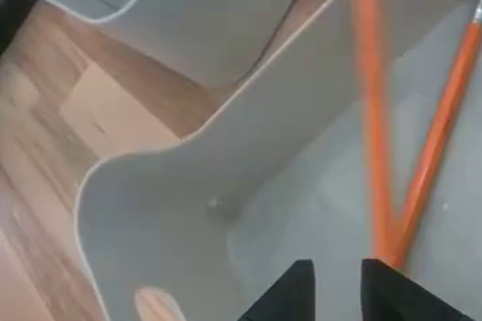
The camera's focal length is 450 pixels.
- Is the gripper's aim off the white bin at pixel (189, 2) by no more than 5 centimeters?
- No.
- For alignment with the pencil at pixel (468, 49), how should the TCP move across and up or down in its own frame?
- Right 6.0 centimeters and up 4.8 centimeters.
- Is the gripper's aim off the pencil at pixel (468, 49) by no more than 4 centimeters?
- No.
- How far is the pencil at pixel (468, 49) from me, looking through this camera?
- 18.4 centimeters.
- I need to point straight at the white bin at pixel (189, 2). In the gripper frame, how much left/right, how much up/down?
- Left 5.4 centimeters and up 6.6 centimeters.
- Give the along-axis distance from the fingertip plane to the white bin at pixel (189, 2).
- 10.6 centimeters.
